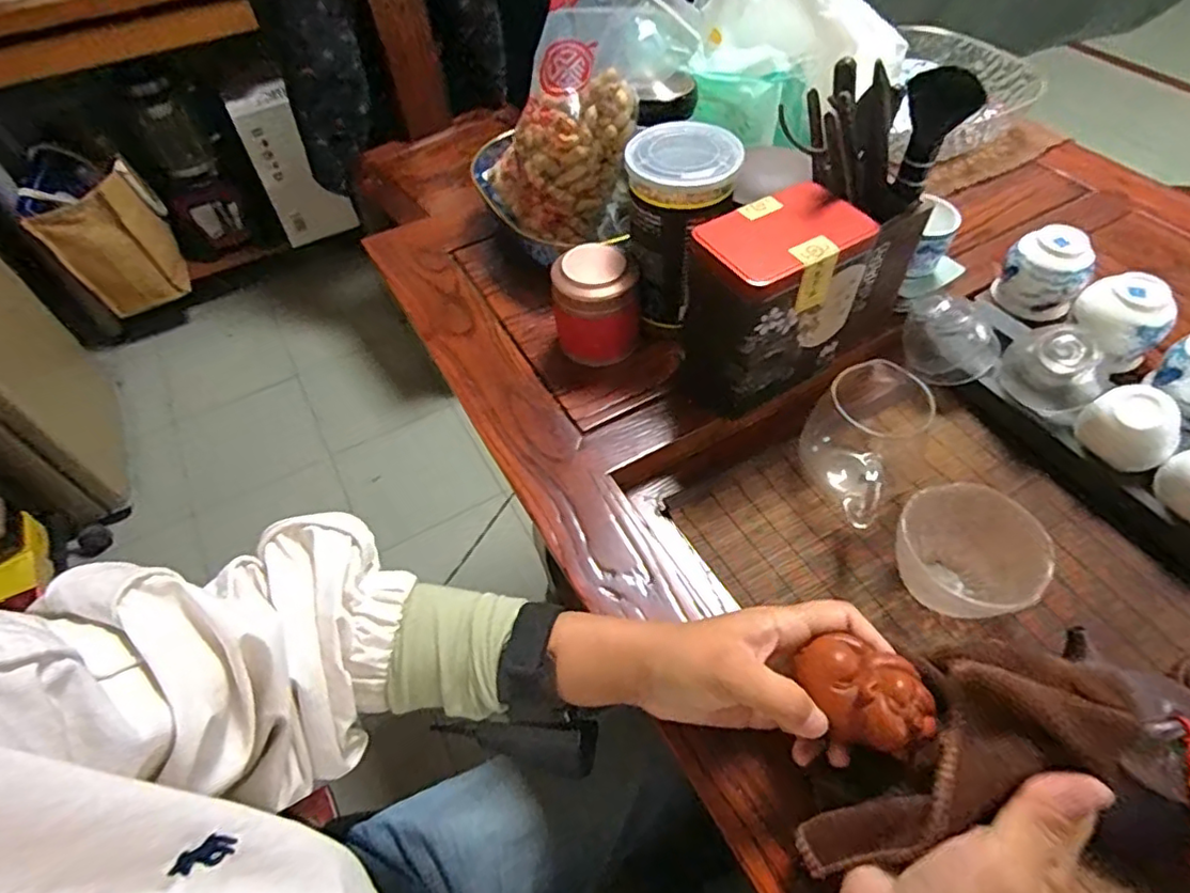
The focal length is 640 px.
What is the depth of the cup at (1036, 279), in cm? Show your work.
Endpoints: (1077, 227), (1012, 315)
Real size ~ 9.7 cm
Apparent size = sqrt((1077 - 1012)**2 + (315 - 227)**2) = 109 px
Depth = focal length * real size / apparent size = 640 * 9.7 / 109 = 57.0 cm
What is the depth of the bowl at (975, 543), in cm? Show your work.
Endpoints: (895, 553), (1055, 553)
Real size ~ 11.0 cm
Apparent size = 1055 - 895 = 160 px
Depth = focal length * real size / apparent size = 640 * 11.0 / 160 = 44.0 cm
